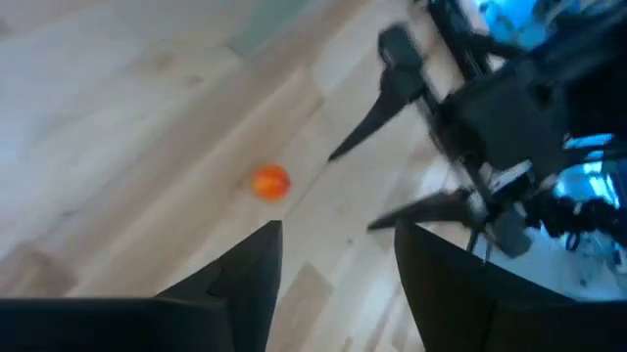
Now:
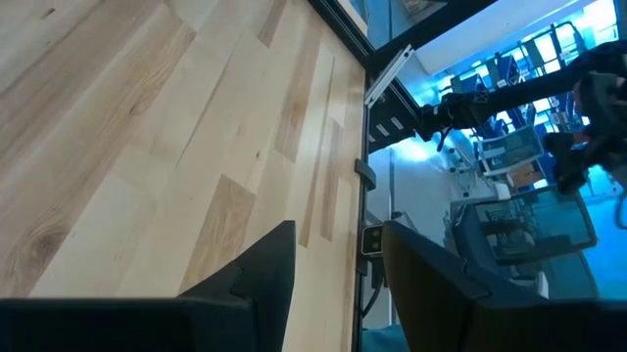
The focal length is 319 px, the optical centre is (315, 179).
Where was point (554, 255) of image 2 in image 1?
out of view
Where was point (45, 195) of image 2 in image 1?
[137, 267]
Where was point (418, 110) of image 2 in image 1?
[554, 201]
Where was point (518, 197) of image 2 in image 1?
out of view
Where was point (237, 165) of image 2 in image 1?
[325, 252]
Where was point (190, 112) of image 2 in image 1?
[294, 189]
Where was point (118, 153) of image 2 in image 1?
[213, 228]
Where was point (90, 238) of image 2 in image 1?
hidden
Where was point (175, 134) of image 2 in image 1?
[273, 212]
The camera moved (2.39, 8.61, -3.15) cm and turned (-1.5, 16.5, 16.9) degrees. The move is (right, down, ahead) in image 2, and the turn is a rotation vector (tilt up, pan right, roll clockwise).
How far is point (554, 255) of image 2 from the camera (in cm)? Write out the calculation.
In image 1: out of view, so can't triangulate
Estimated depth: about 202.3 cm
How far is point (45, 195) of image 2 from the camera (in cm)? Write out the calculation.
In image 1: (137, 267)
Lens distortion: small
Without the rotation = (137, 267) rotated by (1.5, -16.5, -16.9) degrees = (37, 350)
Parallax in y = 350 - 195 = 155 px
Pixels from centre = 350 - 179 = 171 px
Depth = (focal length * move down - pixels from centre * move ahead) / parallax = (319 * 8.61 - 171 * (-3.15)) / 155 = (2746.59 - (-538.65)) / 155 = 3285.24 / 155 = 21.2 cm
